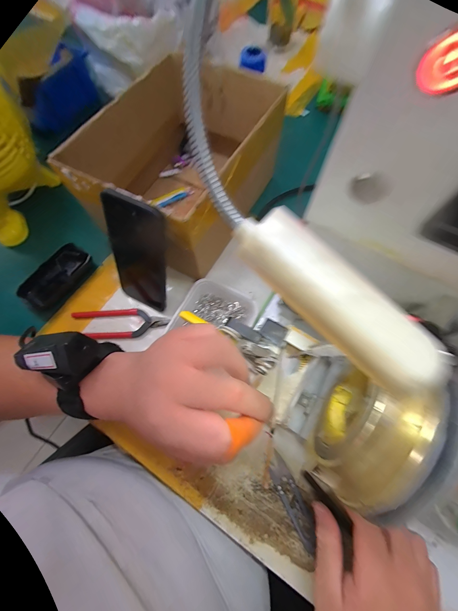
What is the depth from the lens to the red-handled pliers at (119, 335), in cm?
35.9
